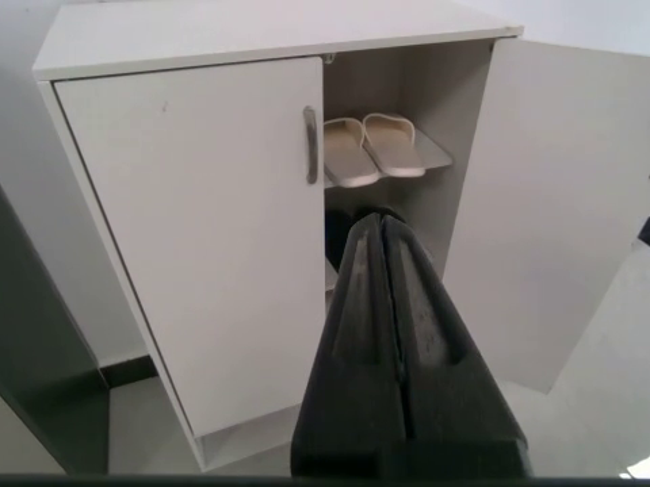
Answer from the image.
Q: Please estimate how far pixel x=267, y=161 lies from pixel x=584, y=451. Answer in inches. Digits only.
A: 39.1
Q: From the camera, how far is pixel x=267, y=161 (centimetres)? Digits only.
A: 51.2
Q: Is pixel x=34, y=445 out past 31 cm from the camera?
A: Yes.
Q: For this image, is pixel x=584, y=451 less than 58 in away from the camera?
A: Yes.
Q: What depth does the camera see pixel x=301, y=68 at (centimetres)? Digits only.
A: 46.5
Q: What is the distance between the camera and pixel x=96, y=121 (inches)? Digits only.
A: 17.0
